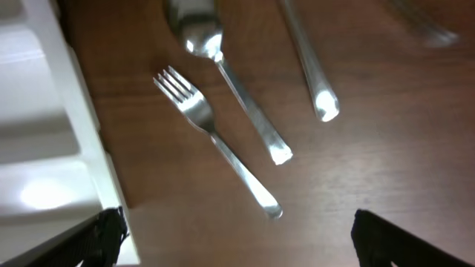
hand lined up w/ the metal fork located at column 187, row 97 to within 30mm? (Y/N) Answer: N
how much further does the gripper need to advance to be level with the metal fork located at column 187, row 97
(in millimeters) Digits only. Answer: 152
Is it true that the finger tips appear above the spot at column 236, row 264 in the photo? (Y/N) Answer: Y
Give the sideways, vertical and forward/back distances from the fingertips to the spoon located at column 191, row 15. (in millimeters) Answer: left 39; up 77; forward 158
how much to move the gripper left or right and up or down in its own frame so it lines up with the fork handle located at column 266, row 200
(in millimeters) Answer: right 33; down 108
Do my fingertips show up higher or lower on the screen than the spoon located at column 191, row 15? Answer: lower
